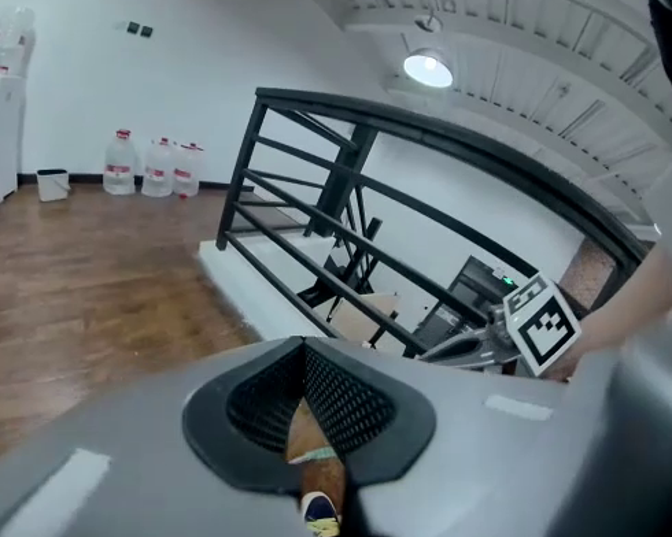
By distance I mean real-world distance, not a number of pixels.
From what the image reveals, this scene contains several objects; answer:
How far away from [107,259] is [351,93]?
3.05 m

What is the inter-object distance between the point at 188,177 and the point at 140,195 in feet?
1.28

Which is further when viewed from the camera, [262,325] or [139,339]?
[262,325]

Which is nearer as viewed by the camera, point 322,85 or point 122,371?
point 122,371

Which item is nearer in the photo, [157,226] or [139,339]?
[139,339]

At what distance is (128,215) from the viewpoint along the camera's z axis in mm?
801

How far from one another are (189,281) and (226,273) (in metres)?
0.17

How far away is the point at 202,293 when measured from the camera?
0.76 m

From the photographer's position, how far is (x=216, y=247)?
0.91 m

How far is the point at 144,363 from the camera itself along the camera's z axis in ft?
1.44

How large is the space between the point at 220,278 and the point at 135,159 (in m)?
1.14

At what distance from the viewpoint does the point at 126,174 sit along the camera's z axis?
85.8 centimetres

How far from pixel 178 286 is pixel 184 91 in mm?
1456

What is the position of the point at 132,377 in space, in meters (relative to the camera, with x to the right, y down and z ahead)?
(-0.548, 0.333, 0.386)

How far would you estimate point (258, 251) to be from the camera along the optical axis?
1.11 meters

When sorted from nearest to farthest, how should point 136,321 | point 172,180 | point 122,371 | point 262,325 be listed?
point 122,371
point 136,321
point 262,325
point 172,180

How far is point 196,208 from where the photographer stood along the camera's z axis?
4.106 ft

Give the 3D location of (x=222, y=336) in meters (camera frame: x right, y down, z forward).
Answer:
(-0.406, 0.262, 0.682)

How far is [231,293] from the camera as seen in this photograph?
2.716 ft

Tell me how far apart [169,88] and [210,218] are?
103.7 centimetres

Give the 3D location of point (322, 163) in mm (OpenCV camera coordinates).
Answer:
(-33, -319, 580)

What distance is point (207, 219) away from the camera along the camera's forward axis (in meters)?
1.22

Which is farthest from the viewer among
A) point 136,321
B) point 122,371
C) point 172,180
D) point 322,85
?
point 322,85
